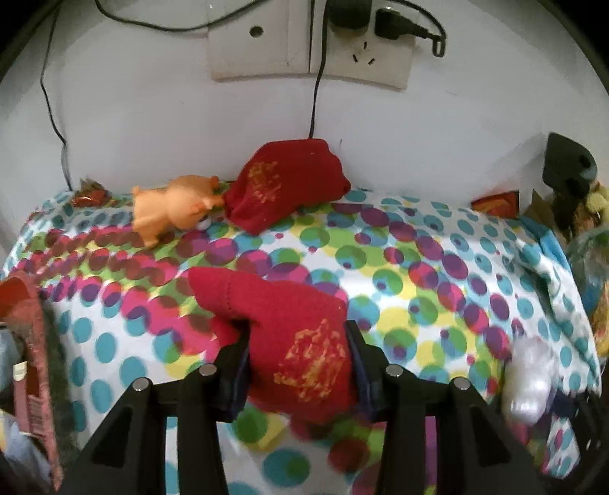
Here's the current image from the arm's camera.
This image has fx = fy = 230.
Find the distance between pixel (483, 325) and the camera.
5.5 inches.
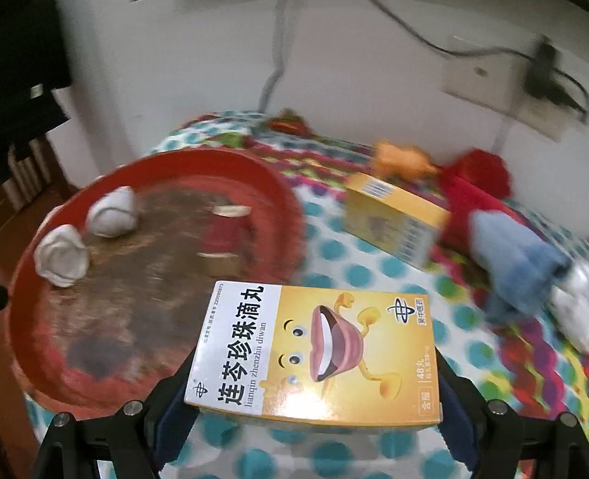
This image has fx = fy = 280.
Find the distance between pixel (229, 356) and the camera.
3.5 inches.
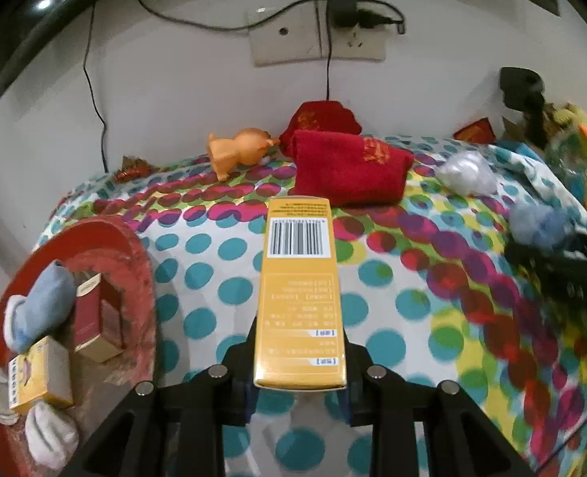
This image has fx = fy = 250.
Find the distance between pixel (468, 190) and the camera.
7.8 inches.
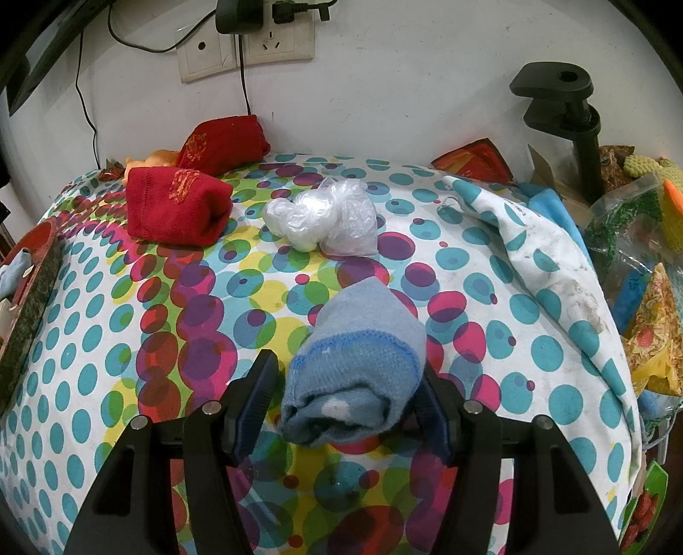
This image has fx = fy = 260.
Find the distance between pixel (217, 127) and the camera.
8.6 inches.
